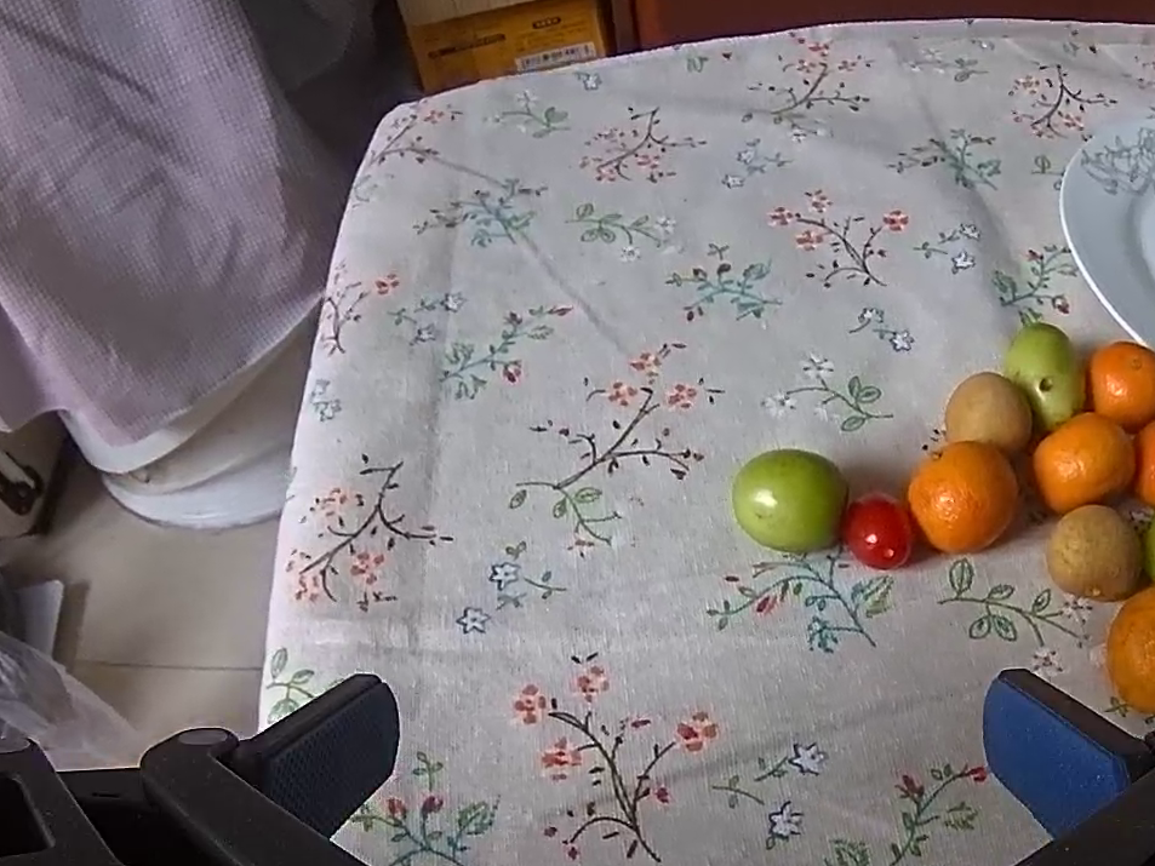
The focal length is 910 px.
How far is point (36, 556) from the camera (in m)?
0.67
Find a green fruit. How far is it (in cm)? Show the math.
Location: (788, 498)
Endpoints: (732, 501), (846, 501)
Size in pixels = 846 - 732 = 114 px
True size: about 3.1 cm
Distance = focal length * true size / size in pixels = 910 * 3.1 / 114 = 24.7 cm
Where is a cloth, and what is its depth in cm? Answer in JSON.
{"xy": [600, 285], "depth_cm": 33.1}
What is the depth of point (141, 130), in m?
0.43
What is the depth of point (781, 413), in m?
0.29
